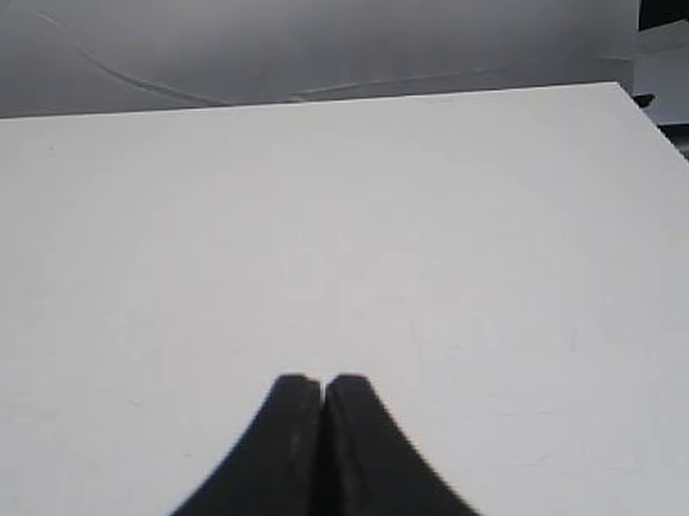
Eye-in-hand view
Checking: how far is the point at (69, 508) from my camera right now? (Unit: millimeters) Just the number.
344
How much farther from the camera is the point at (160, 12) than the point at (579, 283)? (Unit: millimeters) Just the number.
292
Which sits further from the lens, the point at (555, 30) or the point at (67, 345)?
point at (555, 30)
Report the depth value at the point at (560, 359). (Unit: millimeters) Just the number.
419
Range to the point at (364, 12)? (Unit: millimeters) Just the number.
758
